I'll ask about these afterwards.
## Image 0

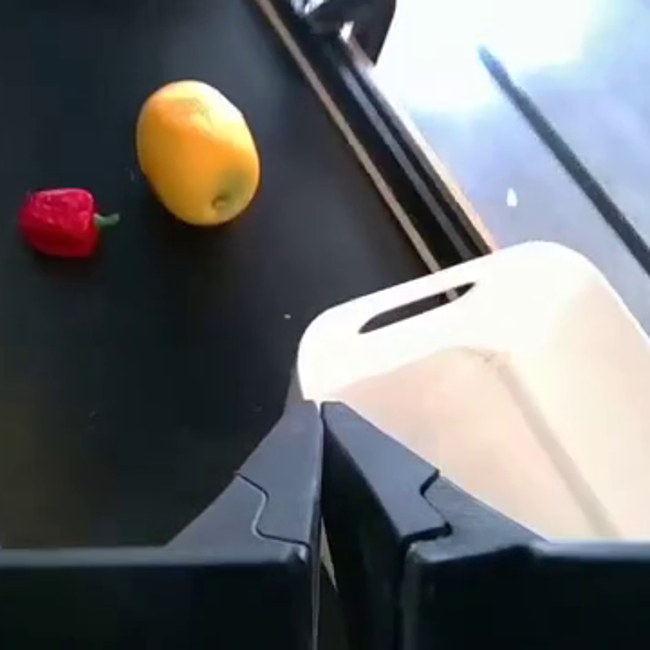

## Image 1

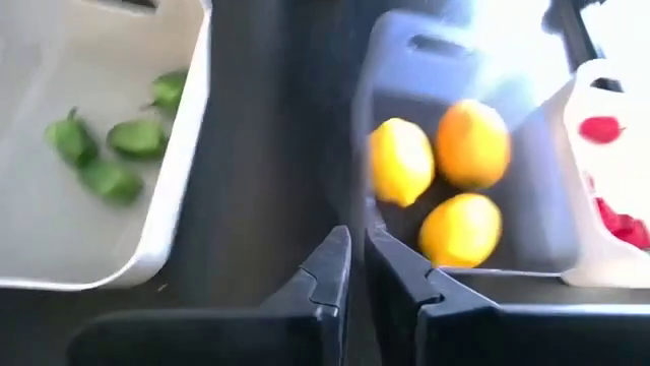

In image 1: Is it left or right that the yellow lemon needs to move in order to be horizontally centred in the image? left
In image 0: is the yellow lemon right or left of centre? left
